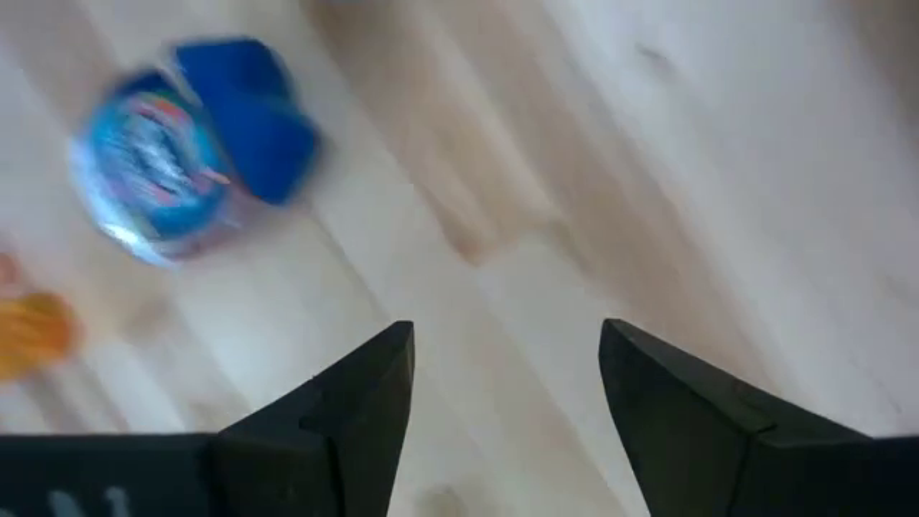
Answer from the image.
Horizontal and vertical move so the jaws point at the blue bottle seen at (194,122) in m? left 0.110 / up 0.044
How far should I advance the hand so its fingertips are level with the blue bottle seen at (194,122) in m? 0.079
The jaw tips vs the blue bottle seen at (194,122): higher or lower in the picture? lower
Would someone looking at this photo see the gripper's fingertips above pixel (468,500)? yes
